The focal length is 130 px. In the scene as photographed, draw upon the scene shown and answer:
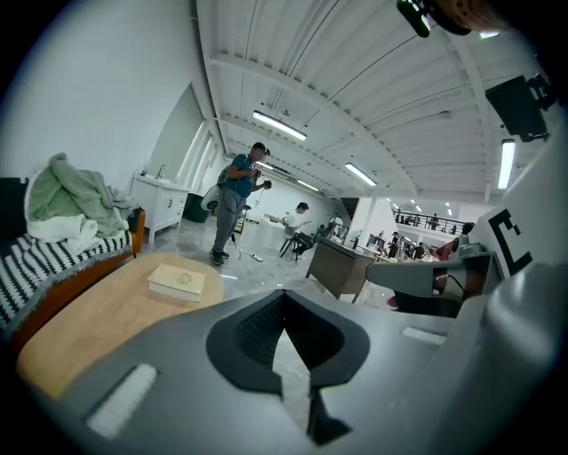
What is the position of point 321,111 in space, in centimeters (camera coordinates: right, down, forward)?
(68.0, -195.3, 188.5)

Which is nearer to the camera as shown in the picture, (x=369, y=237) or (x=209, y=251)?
(x=209, y=251)

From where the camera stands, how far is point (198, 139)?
8.525ft

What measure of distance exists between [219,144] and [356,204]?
517.0cm

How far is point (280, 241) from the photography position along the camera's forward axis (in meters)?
3.142

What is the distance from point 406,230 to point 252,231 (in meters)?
4.776

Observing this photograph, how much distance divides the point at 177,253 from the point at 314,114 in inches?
120.98

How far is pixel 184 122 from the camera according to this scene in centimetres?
177.6

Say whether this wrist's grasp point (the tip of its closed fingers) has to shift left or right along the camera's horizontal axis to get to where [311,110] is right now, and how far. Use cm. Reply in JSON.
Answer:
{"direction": "right", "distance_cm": 51.4}

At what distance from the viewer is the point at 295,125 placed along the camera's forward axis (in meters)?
2.555

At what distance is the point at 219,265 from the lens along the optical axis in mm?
1565

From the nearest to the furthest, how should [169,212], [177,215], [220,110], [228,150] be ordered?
[169,212]
[177,215]
[220,110]
[228,150]

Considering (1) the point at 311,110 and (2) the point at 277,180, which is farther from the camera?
(2) the point at 277,180

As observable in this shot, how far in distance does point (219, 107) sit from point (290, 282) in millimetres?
3820

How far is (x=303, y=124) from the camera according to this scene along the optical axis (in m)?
2.448

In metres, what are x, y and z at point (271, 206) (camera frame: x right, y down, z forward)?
(-0.389, -0.594, 4.544)

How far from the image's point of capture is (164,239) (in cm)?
154.0

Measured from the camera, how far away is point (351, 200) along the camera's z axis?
430.2 cm

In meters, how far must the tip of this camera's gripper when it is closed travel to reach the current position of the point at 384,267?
0.100

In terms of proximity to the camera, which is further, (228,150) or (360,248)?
(228,150)

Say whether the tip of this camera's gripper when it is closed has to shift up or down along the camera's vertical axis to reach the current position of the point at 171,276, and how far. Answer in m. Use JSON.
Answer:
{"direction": "down", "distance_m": 0.159}

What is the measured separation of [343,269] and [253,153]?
1.859 metres

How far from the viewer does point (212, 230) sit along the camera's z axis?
281.2cm

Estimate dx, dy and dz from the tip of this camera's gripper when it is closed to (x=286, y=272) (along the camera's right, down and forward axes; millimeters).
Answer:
(51, 720, 1963)

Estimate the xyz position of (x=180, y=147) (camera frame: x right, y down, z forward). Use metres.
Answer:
(-2.046, -1.528, 2.104)

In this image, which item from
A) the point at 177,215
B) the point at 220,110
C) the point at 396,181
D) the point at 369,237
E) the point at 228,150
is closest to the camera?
the point at 177,215

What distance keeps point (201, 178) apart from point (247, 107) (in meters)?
2.539
